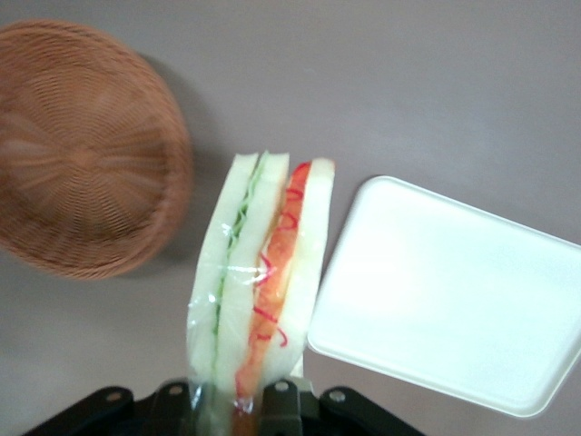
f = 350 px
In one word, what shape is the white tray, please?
Rectangular
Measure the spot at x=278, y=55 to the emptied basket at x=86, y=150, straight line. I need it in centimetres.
26.6
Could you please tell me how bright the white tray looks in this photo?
Very bright, slightly overexposed.
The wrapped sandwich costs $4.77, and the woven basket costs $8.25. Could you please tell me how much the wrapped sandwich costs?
The wrapped sandwich costs $4.77.
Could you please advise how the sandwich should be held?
Please hold it with a light grip so that its soft bread and filling aren't squashed.
